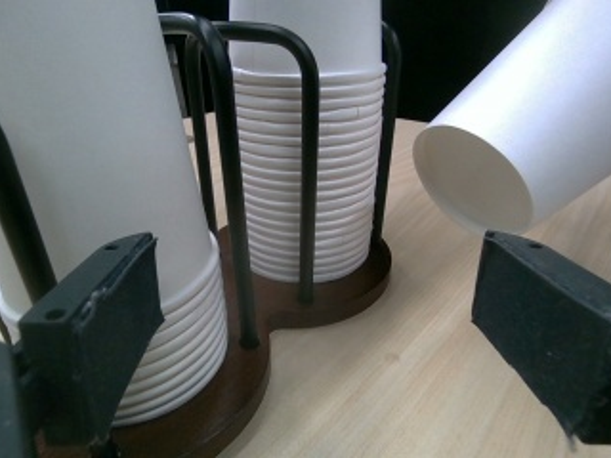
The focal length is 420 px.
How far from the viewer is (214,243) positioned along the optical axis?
153 millimetres

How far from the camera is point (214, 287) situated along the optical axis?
145mm

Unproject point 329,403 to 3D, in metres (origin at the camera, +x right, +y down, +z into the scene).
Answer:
(0.009, 0.068, 0.161)

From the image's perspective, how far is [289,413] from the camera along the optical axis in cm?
15.6

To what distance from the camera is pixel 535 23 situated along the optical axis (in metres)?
0.16

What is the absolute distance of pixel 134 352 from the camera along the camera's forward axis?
0.08 meters

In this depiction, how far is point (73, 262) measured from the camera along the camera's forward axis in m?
0.10

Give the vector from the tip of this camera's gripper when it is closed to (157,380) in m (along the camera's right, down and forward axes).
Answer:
(-0.050, 0.042, 0.018)

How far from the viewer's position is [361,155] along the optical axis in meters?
0.19

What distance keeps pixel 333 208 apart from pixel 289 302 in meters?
0.05

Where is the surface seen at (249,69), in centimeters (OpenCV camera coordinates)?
(-2.4, -6.6, 17.0)

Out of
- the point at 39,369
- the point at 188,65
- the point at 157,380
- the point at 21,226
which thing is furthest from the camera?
the point at 188,65

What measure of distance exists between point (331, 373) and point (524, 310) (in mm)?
109

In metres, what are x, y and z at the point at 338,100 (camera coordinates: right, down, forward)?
(0.013, -0.052, 0.170)

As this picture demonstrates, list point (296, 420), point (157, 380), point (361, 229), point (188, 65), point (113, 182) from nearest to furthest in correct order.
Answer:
1. point (113, 182)
2. point (157, 380)
3. point (296, 420)
4. point (188, 65)
5. point (361, 229)

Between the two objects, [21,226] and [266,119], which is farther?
[266,119]

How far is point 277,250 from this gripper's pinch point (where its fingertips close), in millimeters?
89

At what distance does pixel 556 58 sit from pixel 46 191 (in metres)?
0.16

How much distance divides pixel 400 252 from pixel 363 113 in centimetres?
10.7

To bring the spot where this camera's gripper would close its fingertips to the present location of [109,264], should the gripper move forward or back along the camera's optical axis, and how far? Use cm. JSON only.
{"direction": "back", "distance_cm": 4.0}

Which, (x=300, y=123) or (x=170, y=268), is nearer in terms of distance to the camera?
(x=170, y=268)

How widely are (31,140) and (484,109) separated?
138 mm

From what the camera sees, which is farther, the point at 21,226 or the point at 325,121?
the point at 325,121

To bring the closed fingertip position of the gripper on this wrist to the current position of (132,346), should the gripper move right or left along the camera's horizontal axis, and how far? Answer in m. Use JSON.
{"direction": "left", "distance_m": 0.035}

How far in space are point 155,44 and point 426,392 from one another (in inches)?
6.10

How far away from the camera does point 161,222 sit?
0.388 feet

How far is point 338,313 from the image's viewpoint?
0.20 metres
